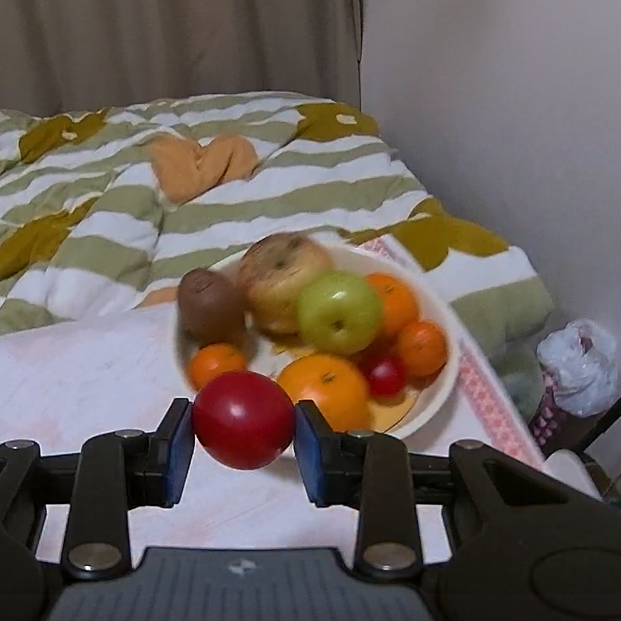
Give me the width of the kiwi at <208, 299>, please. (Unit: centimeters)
4.3
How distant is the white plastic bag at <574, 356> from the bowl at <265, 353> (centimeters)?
58.9
